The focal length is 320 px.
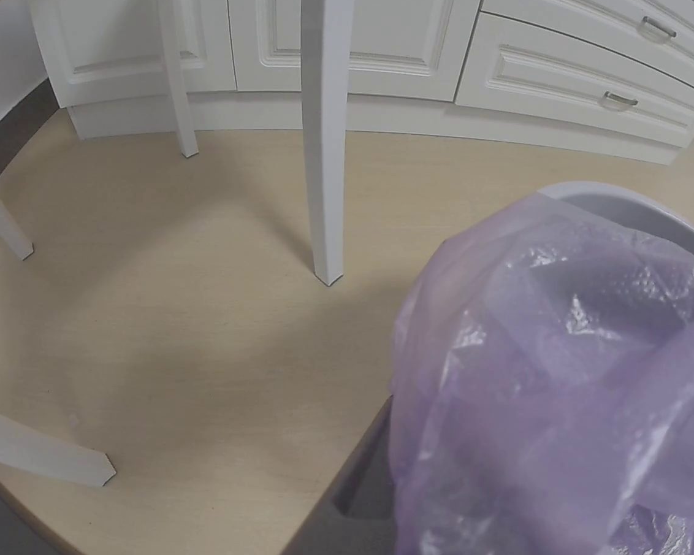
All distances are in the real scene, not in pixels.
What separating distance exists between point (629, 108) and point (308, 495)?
3.002 ft

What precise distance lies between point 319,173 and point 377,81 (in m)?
0.36

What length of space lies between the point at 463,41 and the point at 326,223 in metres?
0.41

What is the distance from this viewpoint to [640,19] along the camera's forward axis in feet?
1.00

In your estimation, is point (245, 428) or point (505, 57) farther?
point (505, 57)

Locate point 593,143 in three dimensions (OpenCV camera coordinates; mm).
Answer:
(595, -321, 581)

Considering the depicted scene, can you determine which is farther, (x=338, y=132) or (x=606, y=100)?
(x=606, y=100)

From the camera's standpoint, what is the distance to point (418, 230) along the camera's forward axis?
44.9cm

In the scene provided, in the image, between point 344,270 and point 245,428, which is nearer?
point 245,428

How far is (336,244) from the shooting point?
1.118 ft

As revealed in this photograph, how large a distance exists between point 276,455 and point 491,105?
0.65 meters

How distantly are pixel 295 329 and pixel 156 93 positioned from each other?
50.6 cm

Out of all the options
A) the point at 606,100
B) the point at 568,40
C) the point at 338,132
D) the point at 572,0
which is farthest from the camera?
the point at 606,100

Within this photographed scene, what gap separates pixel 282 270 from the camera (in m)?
0.40

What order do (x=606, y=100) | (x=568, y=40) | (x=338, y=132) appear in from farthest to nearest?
(x=606, y=100) > (x=568, y=40) > (x=338, y=132)

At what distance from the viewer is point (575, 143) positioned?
0.59m

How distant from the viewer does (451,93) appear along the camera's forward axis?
0.51 m

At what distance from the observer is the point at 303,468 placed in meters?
0.28

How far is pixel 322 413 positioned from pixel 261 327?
11.6 cm

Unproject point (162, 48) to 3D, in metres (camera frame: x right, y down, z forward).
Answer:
(-0.287, -0.312, 0.369)

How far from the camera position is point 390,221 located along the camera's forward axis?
0.46 metres

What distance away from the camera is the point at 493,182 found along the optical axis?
20.51 inches

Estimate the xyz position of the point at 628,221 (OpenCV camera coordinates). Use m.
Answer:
(0.166, -0.030, 0.140)
